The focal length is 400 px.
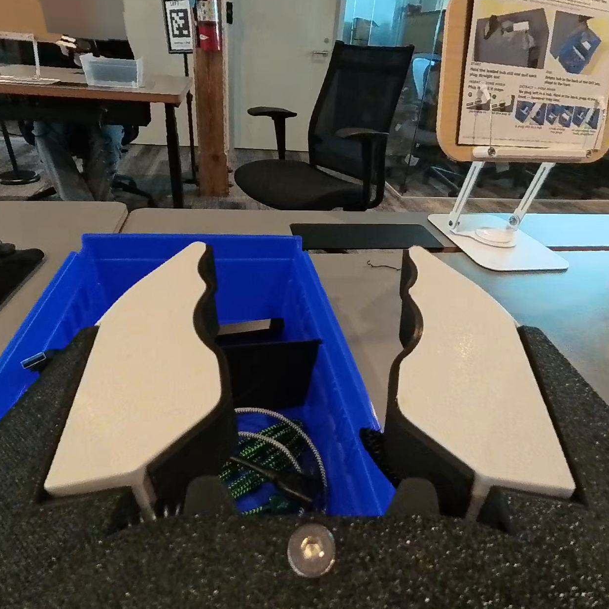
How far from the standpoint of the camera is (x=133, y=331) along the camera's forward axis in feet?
0.292

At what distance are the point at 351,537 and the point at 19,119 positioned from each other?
2.008 metres

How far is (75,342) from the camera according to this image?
0.087m

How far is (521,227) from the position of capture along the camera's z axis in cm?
77.7

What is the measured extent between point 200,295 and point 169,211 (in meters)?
0.654

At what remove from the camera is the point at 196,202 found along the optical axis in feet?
8.370

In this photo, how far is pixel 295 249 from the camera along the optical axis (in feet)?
1.371

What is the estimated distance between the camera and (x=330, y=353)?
0.299m

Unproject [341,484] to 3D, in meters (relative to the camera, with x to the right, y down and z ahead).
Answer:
(0.024, 0.112, 0.262)

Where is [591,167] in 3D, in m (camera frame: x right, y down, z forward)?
(2.803, -1.354, 3.717)

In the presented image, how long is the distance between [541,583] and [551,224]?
0.928m

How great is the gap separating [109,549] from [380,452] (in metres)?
0.174

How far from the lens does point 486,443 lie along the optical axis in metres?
0.066

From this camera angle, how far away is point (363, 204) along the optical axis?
63.96 inches

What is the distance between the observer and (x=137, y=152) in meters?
3.477

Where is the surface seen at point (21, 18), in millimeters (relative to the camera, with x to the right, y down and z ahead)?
(-1038, -1058, 1407)
